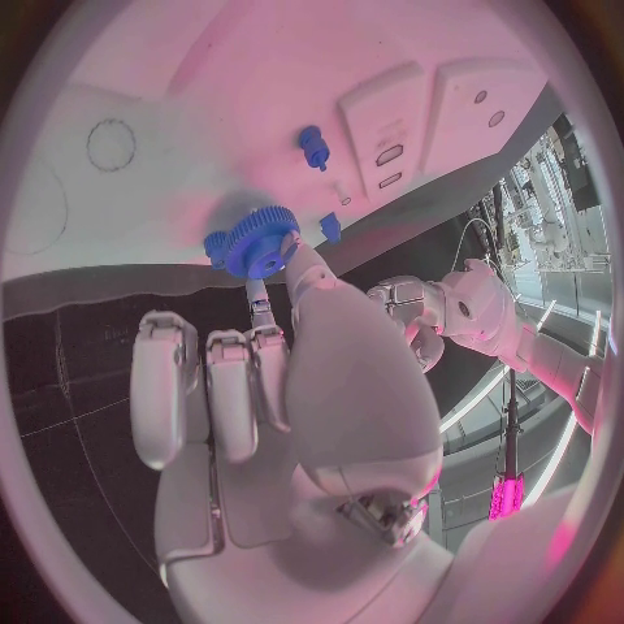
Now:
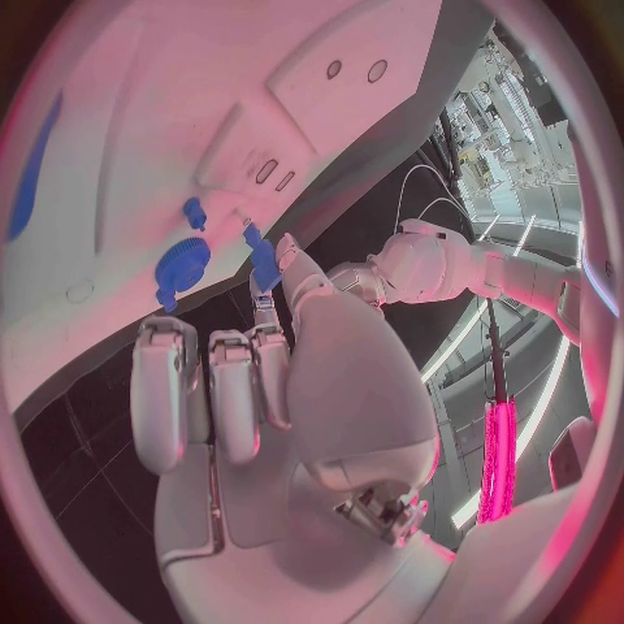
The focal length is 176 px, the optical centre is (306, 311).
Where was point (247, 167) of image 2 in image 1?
[383, 135]
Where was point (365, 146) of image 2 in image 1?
[446, 185]
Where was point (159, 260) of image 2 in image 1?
[235, 187]
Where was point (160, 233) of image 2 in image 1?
[261, 143]
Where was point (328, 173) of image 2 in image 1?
[410, 197]
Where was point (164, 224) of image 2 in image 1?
[273, 133]
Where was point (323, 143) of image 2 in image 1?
[431, 161]
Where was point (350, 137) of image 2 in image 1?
[446, 168]
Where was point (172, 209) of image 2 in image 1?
[293, 120]
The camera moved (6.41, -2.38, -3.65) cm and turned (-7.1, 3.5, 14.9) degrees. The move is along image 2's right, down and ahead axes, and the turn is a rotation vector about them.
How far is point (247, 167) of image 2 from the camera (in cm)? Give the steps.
Same point in image 1: (383, 135)
Lens distortion: too large to triangulate
Depth by eye ≈ 11.3 cm
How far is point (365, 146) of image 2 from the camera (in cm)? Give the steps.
Same point in image 1: (446, 185)
Lens distortion: too large to triangulate
Depth by eye ≈ 22.0 cm
